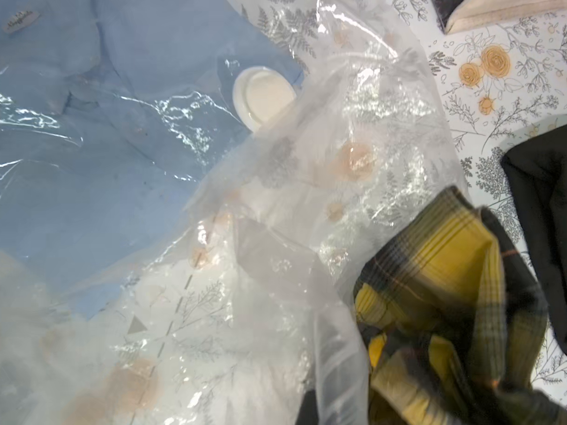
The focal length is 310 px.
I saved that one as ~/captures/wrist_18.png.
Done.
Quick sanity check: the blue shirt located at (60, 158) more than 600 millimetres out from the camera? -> no
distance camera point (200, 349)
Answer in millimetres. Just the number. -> 297
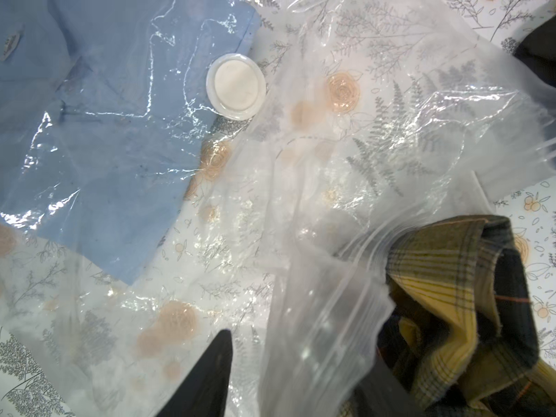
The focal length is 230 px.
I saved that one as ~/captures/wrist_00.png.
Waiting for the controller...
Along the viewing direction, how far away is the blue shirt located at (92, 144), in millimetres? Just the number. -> 257
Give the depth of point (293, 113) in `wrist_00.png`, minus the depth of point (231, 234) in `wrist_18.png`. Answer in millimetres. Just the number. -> -68
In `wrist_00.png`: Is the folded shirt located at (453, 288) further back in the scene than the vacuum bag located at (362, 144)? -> no
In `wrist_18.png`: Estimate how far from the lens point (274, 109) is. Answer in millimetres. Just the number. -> 332
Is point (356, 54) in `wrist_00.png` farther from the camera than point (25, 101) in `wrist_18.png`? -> no
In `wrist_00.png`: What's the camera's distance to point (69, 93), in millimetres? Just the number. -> 254
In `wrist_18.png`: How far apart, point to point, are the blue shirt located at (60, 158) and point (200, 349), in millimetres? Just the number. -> 209
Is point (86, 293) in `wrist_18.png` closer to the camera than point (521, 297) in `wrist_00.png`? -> no
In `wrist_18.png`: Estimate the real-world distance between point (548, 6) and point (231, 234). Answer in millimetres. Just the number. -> 447
